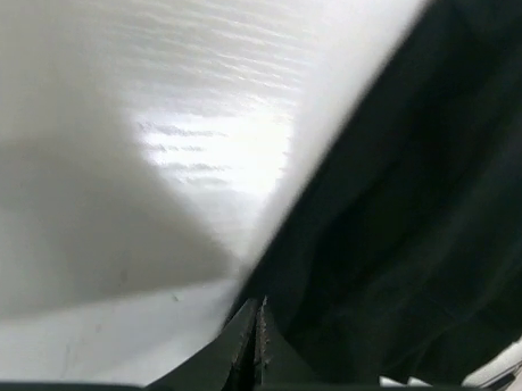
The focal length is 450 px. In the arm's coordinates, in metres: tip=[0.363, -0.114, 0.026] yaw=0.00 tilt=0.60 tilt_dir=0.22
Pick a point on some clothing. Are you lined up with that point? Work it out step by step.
Clothing: pixel (450, 211)
Where the gripper would land if lowered vertically: (234, 278)
Gap right in the picture ≈ 0.075 m
Gap up in the picture ≈ 0.015 m
Picture right, in the arm's axes = (cos(yaw), sin(yaw)) = (cos(0.00), sin(0.00)) = (1.000, 0.000)
Picture up, in the arm's axes = (-sin(yaw), cos(yaw)) = (0.000, 1.000)
Move = gap right × picture right + gap up × picture up = 0.075 × (1.000, 0.000) + 0.015 × (0.000, 1.000) = (0.075, 0.015) m
Goal = tip + move = (0.363, -0.114) + (0.075, 0.015) = (0.438, -0.099) m
Length of the move = √(0.075² + 0.015²) = 0.076 m
Lined up (within 0.02 m)? 0.076 ≥ 0.02, so no
